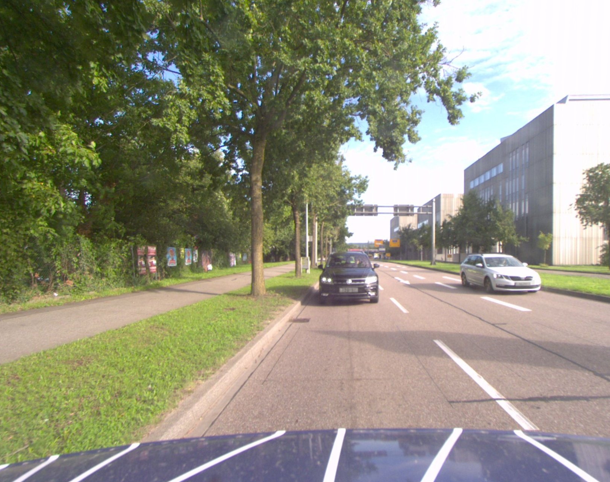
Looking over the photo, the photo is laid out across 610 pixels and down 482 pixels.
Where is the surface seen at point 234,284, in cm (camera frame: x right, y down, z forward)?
(-343, 220, 1783)

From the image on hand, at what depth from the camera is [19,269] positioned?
8894mm

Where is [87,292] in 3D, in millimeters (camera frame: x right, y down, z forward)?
(-6560, 1607, 11294)

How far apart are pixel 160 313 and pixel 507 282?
1141 cm

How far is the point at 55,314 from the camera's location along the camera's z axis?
908 cm

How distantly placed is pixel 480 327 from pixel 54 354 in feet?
25.8

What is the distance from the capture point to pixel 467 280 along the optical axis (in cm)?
1420

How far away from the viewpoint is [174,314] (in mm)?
9042

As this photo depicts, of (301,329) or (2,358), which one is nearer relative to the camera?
(2,358)

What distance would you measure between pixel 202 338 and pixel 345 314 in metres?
4.15

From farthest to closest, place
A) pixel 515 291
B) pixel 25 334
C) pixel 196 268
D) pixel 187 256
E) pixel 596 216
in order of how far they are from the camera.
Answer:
pixel 596 216 → pixel 196 268 → pixel 187 256 → pixel 515 291 → pixel 25 334

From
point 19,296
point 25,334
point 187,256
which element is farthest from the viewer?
point 187,256

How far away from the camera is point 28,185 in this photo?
9.15 meters

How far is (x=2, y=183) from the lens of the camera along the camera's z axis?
863cm

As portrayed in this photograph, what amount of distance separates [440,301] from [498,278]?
9.65 feet

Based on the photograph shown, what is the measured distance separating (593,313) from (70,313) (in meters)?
13.3

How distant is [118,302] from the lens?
36.8ft

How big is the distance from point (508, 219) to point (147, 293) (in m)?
49.1

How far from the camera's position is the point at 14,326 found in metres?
7.75

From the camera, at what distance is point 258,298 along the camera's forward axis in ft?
37.3

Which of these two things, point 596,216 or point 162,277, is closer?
point 162,277

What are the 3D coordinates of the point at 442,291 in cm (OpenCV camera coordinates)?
(569, 208, 1343)

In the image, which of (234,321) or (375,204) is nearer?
(234,321)
